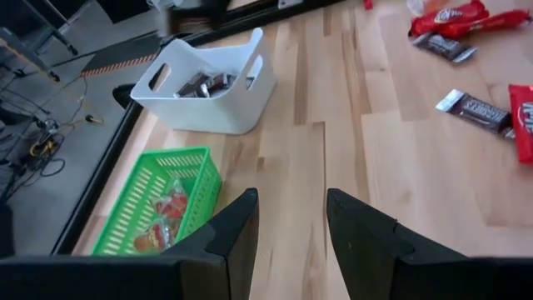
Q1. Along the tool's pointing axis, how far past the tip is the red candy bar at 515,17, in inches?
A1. about 9.6 in

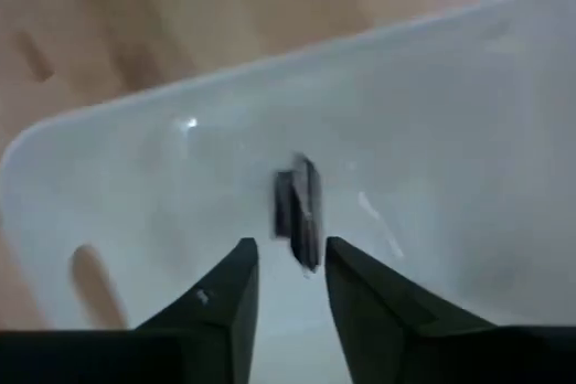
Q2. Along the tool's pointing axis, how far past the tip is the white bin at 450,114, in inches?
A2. about 2.7 in

